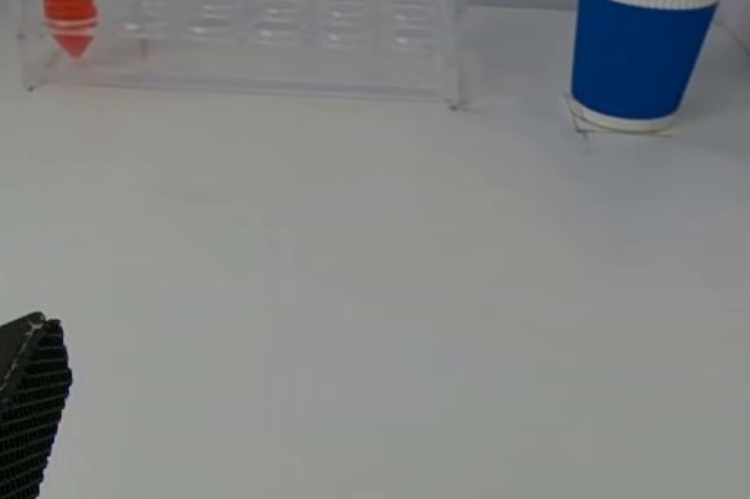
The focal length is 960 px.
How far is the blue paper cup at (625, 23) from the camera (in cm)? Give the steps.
Actual size ≈ 6.3 cm
Opposite edges: (577, 20), (706, 30)
Size in pixels = sqrt((706 - 577)^2 + (30 - 20)^2) = 129 px
Distance = focal length * actual size / size in pixels = 960 * 6.3 / 129 = 46.9 cm
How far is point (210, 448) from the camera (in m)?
0.30
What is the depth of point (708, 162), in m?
0.48
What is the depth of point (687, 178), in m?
0.47
